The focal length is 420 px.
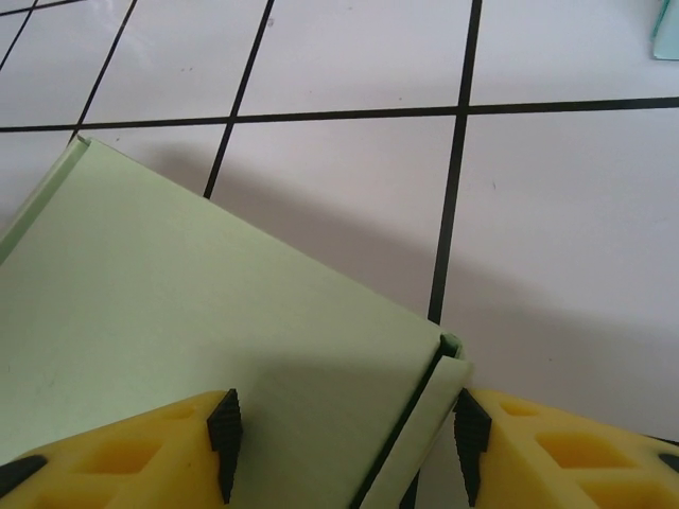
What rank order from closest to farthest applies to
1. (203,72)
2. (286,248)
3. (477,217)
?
(286,248)
(477,217)
(203,72)

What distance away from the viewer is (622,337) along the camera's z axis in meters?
0.110

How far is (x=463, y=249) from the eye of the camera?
132 millimetres

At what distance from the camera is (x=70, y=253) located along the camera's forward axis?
0.132m

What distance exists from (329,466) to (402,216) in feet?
0.278

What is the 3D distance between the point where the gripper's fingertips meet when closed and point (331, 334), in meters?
0.018

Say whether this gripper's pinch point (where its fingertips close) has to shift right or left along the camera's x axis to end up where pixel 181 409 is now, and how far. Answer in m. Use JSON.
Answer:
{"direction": "left", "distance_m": 0.032}

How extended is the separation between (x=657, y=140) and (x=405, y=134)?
78 millimetres

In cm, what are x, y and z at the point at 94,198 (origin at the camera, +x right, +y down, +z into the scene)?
(-8.1, -2.0, 13.7)

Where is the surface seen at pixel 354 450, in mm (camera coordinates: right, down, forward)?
(3, 38, 83)

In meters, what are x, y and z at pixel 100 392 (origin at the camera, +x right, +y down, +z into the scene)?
(-0.063, 0.035, 0.109)

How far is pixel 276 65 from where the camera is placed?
0.621ft

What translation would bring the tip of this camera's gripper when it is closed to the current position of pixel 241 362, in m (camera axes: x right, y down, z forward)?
(-0.025, -0.010, 0.006)

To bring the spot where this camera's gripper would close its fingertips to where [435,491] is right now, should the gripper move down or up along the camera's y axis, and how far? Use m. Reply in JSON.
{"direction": "down", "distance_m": 0.028}

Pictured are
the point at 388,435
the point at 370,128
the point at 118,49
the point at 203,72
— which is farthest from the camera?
the point at 118,49

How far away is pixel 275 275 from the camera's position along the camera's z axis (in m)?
0.104

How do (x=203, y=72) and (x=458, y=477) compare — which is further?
(x=203, y=72)

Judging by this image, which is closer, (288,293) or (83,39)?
(288,293)

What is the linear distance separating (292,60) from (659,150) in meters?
0.144

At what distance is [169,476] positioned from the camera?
0.195ft

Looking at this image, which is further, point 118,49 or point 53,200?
point 118,49

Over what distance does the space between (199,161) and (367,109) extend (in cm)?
7.7

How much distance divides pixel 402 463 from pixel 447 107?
122 millimetres

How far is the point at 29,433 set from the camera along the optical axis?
113 mm

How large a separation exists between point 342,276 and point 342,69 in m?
0.114

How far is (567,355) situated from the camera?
0.371 ft

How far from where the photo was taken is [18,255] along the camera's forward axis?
0.460ft
